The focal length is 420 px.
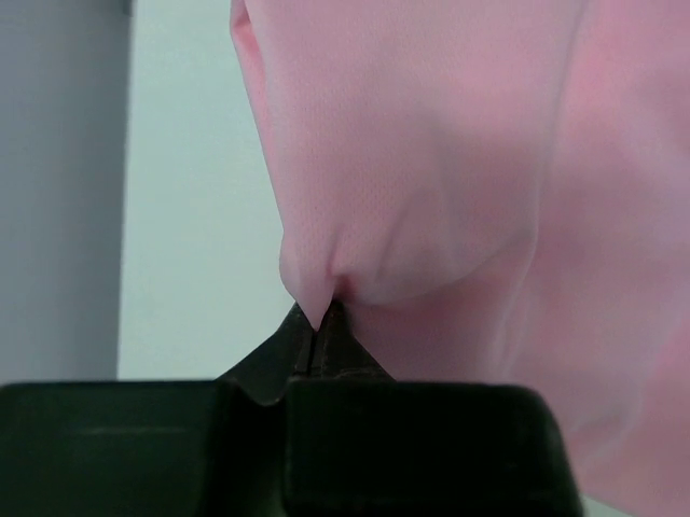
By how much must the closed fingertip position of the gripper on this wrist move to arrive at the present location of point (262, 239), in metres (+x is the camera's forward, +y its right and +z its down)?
(0.117, -0.041, -0.031)

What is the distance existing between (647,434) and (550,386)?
43mm

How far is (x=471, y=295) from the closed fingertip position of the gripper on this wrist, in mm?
61

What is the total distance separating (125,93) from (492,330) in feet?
0.963

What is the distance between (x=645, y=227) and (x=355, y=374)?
0.150 meters

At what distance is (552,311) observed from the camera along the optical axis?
0.598 feet

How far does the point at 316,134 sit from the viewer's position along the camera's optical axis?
129 mm

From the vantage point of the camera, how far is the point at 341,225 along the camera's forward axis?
13.3 cm

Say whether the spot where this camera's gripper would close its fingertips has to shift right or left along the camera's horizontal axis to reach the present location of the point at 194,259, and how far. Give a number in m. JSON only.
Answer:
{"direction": "left", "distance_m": 0.094}

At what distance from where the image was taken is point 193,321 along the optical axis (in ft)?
0.996

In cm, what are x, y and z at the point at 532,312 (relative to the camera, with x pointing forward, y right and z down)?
(18.3, 8.5, 2.2)

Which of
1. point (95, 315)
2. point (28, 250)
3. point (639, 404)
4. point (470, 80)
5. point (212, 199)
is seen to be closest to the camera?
point (470, 80)

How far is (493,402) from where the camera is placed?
33 mm

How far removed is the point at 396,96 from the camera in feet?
0.459

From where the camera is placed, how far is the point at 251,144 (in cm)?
25.9

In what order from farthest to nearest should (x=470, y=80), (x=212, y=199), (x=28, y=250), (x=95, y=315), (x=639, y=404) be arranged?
(x=95, y=315), (x=28, y=250), (x=212, y=199), (x=639, y=404), (x=470, y=80)

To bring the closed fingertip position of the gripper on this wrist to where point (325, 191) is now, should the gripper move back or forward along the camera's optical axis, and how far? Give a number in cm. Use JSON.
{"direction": "back", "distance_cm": 1.9}

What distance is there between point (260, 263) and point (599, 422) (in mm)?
197

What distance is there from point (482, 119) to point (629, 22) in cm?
6.6

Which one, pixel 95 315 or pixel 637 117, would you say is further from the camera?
pixel 95 315

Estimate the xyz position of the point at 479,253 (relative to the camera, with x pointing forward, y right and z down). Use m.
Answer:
(0.162, 0.055, -0.003)

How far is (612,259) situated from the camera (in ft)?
0.568

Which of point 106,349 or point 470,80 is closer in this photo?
point 470,80

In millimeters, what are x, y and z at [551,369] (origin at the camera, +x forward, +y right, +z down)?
(184, 94, 47)

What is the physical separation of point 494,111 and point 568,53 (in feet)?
0.122

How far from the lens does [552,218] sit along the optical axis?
0.569 feet

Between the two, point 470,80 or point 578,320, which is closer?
point 470,80
